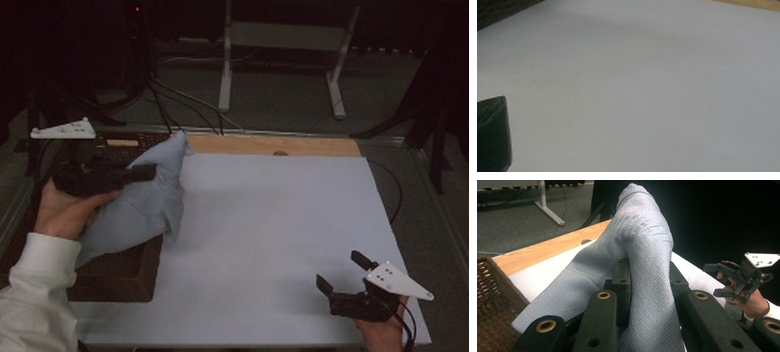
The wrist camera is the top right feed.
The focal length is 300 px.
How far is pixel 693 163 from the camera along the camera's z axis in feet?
0.70

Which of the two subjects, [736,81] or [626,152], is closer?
[626,152]

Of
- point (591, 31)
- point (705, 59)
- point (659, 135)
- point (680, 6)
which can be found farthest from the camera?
point (680, 6)

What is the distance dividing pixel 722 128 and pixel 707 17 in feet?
0.72

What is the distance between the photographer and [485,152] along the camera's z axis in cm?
7.7

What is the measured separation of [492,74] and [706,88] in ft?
0.73

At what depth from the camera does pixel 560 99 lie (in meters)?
0.28

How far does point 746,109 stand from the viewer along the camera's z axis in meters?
0.26

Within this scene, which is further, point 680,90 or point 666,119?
point 680,90

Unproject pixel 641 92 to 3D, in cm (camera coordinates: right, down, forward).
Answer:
(1.2, 0.7, 28.4)

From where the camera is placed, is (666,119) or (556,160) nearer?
(556,160)

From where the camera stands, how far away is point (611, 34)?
38.4cm

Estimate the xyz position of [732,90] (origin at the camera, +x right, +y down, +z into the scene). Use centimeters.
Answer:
(9.7, 0.4, 28.0)

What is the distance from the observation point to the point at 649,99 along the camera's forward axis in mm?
275

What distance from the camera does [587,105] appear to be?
0.895 ft

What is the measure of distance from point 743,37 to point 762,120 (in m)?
0.15

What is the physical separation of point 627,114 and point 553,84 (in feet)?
0.29

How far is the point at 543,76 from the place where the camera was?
314 millimetres

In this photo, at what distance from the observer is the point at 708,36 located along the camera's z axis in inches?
14.44

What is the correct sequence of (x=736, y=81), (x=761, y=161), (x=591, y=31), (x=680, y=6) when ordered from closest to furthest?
(x=761, y=161) < (x=736, y=81) < (x=591, y=31) < (x=680, y=6)

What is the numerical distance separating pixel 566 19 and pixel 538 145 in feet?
0.78

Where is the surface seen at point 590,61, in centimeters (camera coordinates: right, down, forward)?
(-4.2, -2.7, 33.5)
